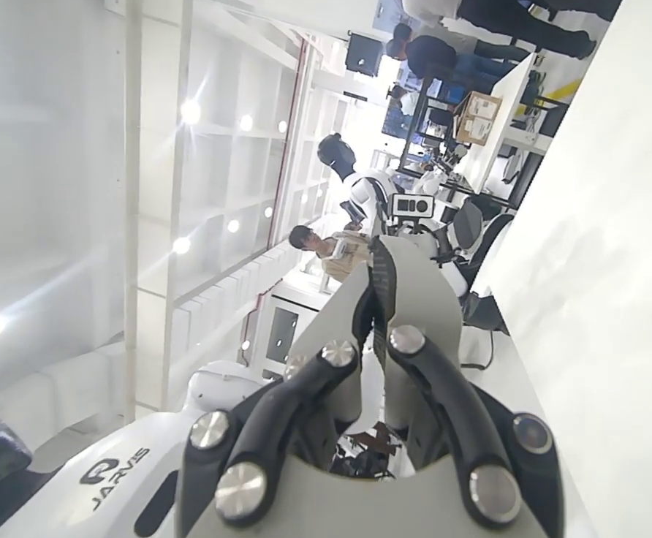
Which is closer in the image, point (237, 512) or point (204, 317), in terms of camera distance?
point (237, 512)

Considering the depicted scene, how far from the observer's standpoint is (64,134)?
3.215 metres

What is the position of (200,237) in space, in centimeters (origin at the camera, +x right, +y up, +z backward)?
(-151.4, 41.7, -462.5)

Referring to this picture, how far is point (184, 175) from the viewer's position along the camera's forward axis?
405.4 cm

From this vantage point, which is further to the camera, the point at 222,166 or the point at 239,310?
the point at 239,310

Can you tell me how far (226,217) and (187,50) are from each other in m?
2.076

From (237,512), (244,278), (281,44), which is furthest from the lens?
(244,278)

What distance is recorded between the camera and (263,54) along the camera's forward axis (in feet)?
14.223

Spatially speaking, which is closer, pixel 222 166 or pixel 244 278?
pixel 222 166

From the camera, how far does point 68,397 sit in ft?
13.272

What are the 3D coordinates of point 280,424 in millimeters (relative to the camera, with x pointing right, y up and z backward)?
(-8, -32, -73)

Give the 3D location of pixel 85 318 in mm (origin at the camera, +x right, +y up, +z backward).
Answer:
(-2348, -492, -3999)

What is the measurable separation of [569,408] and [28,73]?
150.56 inches

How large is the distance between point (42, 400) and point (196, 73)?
3.528 m

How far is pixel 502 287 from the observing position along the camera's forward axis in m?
0.588

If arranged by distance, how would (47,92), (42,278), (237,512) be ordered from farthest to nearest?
(42,278) → (47,92) → (237,512)

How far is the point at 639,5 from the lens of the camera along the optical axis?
34.6 centimetres

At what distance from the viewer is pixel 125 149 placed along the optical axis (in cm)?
356.8

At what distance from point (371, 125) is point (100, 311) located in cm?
411.2

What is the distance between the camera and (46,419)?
3.933 m

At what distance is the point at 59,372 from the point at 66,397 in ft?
1.080

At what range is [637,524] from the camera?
17.7 centimetres

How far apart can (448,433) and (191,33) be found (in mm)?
4348
